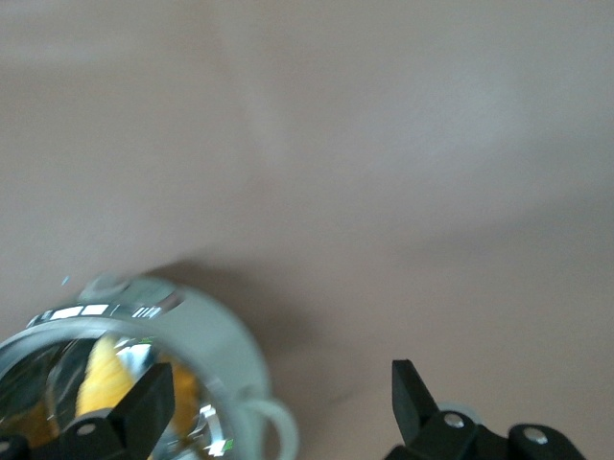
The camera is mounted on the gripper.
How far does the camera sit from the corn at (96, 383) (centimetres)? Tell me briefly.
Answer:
29.6 centimeters, roughly.
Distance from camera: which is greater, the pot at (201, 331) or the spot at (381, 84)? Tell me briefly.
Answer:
the spot at (381, 84)
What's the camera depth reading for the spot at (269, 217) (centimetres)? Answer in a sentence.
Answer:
The depth is 39.0 centimeters.
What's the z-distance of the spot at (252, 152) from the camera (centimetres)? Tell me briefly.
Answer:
Depth: 38.4 centimeters.
